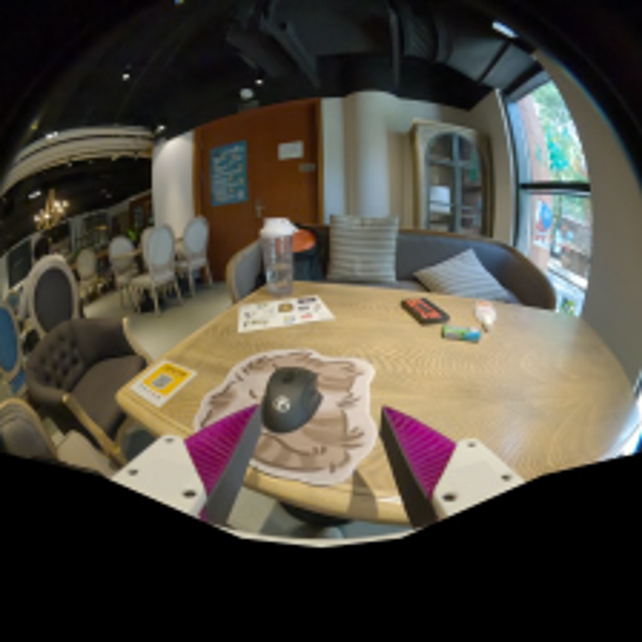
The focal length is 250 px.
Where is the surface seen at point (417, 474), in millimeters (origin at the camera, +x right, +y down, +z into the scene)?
(39, 63, 82)

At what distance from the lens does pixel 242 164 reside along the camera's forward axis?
107.63 inches

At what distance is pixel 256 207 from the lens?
9.869 ft

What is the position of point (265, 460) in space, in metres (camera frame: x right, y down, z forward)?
(-0.065, 0.160, 0.250)

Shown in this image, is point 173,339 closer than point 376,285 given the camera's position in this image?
No

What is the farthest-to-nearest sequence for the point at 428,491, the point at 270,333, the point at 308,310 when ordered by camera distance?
the point at 308,310 → the point at 270,333 → the point at 428,491

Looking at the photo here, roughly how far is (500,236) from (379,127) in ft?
5.629

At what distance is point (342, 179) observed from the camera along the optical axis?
260.9 centimetres

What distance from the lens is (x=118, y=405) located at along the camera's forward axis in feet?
1.051

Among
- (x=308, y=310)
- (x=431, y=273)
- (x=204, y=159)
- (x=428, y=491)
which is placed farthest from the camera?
(x=204, y=159)

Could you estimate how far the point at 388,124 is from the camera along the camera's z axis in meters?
2.091

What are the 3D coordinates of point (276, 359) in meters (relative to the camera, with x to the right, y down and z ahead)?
(-0.080, 0.070, 0.438)

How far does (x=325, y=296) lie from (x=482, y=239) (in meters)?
1.379

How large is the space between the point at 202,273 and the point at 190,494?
4.066 metres

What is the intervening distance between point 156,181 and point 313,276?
11.436 ft

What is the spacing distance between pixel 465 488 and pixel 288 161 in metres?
3.334

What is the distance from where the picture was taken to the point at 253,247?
1467 mm

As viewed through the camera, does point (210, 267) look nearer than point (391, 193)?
No

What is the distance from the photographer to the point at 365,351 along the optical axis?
457mm

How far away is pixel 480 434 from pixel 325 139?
3092 mm

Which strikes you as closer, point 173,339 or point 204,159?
point 173,339

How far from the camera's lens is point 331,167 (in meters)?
2.539

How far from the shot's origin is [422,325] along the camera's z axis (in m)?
0.539
